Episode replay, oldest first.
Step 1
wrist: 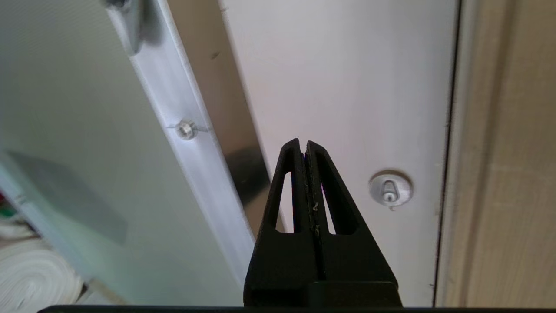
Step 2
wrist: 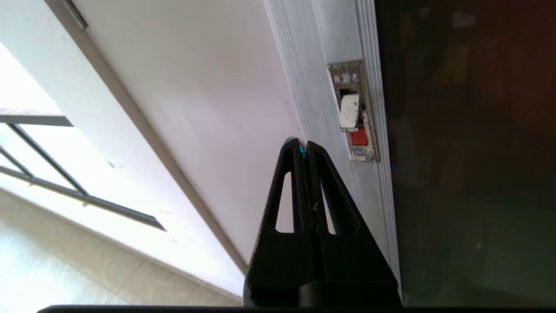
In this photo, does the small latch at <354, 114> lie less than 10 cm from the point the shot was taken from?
no
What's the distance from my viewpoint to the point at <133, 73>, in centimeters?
~66.7 cm
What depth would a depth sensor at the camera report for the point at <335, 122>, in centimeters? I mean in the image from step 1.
~33.0 cm
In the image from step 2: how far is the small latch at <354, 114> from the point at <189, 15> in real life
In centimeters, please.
~40.6 cm
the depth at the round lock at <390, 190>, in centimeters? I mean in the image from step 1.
~34.5 cm
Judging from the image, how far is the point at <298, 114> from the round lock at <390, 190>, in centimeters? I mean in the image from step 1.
~14.7 cm
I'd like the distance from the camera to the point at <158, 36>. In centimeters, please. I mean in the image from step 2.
~54.7 cm
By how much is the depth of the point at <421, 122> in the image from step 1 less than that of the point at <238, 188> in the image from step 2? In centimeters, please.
50.7 cm
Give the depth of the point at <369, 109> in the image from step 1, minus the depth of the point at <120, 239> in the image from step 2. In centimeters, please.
-177.6 cm
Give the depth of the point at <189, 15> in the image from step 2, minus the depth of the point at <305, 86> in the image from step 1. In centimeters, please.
15.4 cm
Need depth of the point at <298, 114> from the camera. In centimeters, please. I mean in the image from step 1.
~34.5 cm
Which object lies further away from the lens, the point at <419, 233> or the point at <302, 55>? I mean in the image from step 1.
the point at <419, 233>
